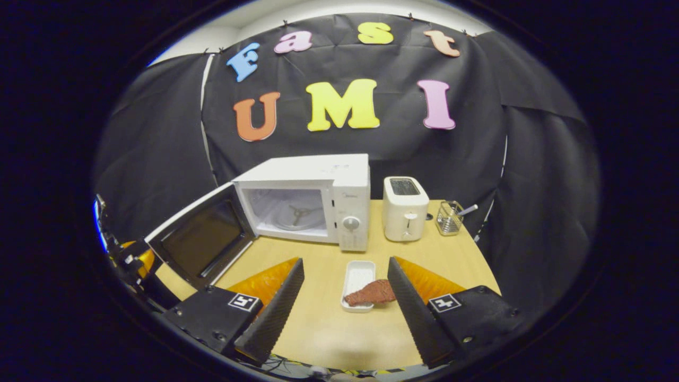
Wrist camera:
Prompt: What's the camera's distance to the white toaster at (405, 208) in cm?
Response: 46.5 centimetres

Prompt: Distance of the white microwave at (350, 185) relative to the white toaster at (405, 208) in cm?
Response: 19.6 centimetres

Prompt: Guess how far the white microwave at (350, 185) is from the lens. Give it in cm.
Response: 38.1 centimetres

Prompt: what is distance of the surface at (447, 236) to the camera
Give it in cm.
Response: 51.2 centimetres

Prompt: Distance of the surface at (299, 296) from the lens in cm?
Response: 34.4 centimetres

